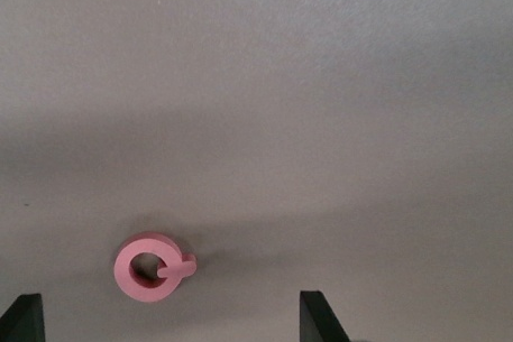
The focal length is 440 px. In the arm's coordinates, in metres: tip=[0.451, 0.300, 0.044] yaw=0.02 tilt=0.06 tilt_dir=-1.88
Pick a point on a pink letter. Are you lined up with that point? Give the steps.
Pink letter: at (148, 269)
Going straight down, the gripper lands at: (178, 253)
Gap right in the image ≈ -0.015 m
Gap up in the image ≈ -0.012 m
Image right, in the arm's axes = (cos(yaw), sin(yaw)) = (cos(0.02), sin(0.02)) = (1.000, 0.020)
Image up, in the arm's axes = (-sin(yaw), cos(yaw)) = (-0.020, 1.000)
Move = gap right · image right + gap up · image up = -0.015 · (1.000, 0.020) + (-0.012) · (-0.020, 1.000) = (-0.015, -0.012) m
Target = tip + move = (0.451, 0.300) + (-0.015, -0.012) = (0.436, 0.288) m
Distance to move = √((-0.015)² + (-0.012)²) = 0.019 m
Lined up (within 0.02 m)? 0.019 < 0.02, so yes
